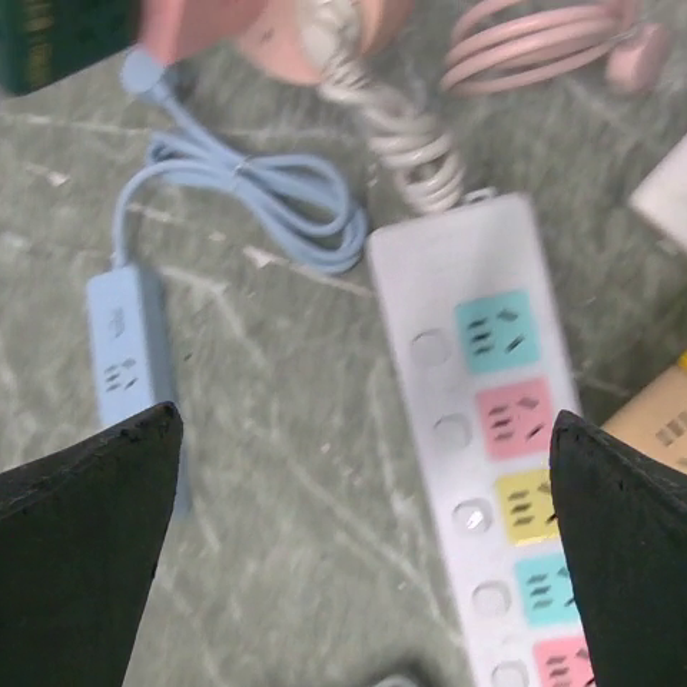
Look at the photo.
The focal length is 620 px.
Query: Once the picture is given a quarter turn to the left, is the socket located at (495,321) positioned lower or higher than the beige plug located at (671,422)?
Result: Lower.
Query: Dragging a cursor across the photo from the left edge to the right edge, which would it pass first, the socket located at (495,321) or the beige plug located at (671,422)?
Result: The socket.
